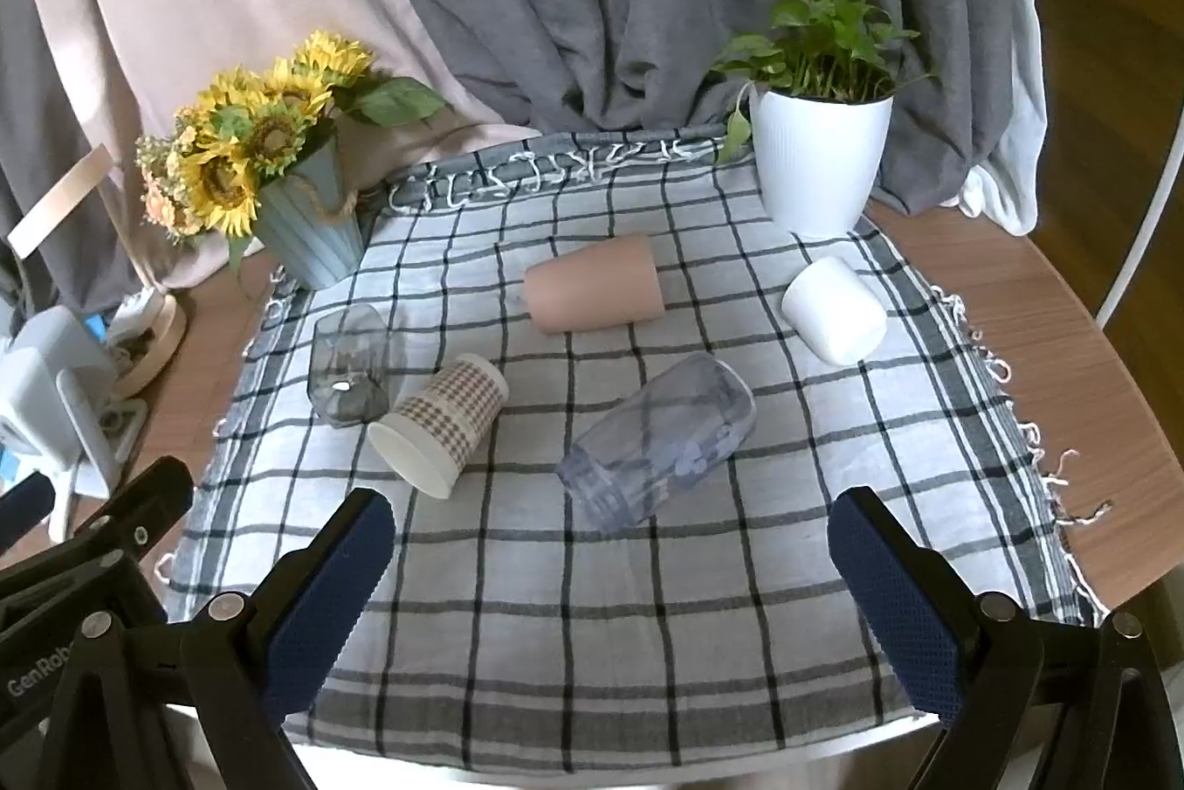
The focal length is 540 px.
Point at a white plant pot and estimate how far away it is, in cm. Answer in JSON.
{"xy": [817, 149], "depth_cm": 42.3}
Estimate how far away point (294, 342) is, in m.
0.51
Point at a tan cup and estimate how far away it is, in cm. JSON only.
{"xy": [603, 284], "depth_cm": 41.7}
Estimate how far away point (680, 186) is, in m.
0.59
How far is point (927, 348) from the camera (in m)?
0.39
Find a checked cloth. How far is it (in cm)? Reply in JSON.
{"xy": [516, 639], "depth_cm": 28.7}
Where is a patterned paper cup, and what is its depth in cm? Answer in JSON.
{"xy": [434, 430], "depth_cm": 33.5}
